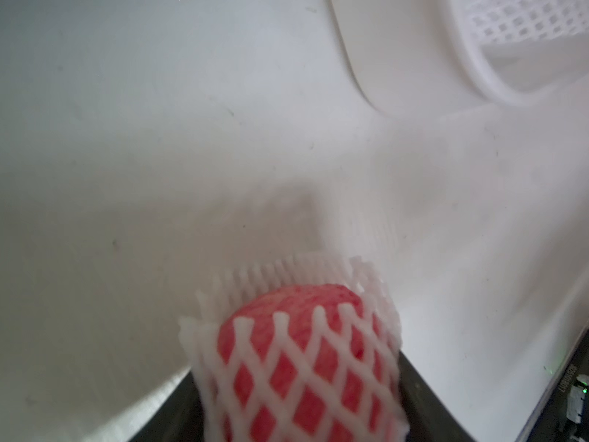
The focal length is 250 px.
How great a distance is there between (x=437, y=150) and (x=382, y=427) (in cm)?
16.0

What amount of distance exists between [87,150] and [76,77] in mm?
22

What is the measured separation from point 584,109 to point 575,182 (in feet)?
0.28

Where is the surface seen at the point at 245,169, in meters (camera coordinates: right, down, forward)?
(-0.021, -0.021, 0.109)

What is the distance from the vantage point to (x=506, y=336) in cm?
22.4

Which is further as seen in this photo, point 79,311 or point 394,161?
point 394,161

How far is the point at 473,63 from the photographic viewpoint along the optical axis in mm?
82

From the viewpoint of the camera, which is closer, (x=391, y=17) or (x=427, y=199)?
(x=391, y=17)

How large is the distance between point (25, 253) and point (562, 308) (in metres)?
0.46

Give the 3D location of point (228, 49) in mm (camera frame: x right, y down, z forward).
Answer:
(-27, -67, 103)

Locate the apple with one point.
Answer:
[296,305]

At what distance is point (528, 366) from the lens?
0.816 ft

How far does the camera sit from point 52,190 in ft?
0.27

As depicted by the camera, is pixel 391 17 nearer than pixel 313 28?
Yes

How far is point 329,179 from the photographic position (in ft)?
0.42

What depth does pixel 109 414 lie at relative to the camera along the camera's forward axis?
9.6cm

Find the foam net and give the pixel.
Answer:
[287,270]

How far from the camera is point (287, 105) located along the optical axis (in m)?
0.12

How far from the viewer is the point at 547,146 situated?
0.24 meters
